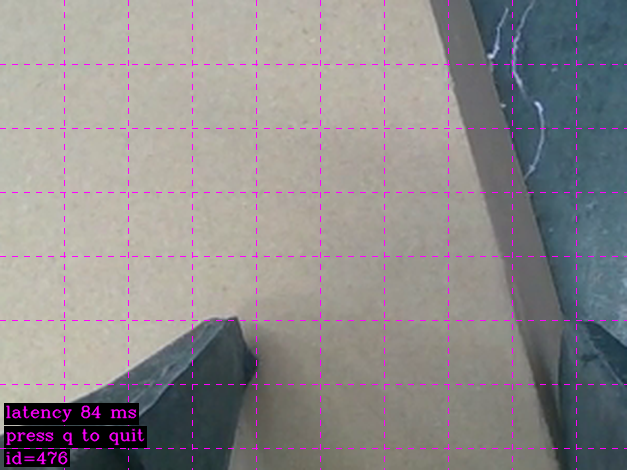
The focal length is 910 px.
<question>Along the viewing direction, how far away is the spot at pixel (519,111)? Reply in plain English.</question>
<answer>In camera coordinates, the spot at pixel (519,111) has a depth of 207mm.</answer>
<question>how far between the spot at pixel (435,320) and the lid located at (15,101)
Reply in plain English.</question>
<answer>The distance from the spot at pixel (435,320) to the lid located at (15,101) is 97mm.</answer>
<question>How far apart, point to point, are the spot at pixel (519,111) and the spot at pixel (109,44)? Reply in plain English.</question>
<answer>The estimated distance from the spot at pixel (109,44) to the spot at pixel (519,111) is 91mm.</answer>
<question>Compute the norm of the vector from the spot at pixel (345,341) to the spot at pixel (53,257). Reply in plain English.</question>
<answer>The distance from the spot at pixel (345,341) to the spot at pixel (53,257) is 61mm.</answer>
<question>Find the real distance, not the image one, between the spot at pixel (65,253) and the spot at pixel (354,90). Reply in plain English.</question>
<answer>The distance of the spot at pixel (65,253) from the spot at pixel (354,90) is about 64mm.</answer>
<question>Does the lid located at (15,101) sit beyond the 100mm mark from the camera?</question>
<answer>yes</answer>
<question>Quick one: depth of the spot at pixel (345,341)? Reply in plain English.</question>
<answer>From where the picture was taken, the spot at pixel (345,341) is about 159mm away.</answer>
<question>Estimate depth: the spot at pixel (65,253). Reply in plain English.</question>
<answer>The spot at pixel (65,253) has a depth from the camera of 181mm.</answer>
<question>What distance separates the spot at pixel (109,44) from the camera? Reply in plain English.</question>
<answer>From where the picture was taken, the spot at pixel (109,44) is about 185mm away.</answer>
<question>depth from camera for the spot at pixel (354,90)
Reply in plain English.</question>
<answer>The distance between the lens and the spot at pixel (354,90) is 165mm.</answer>
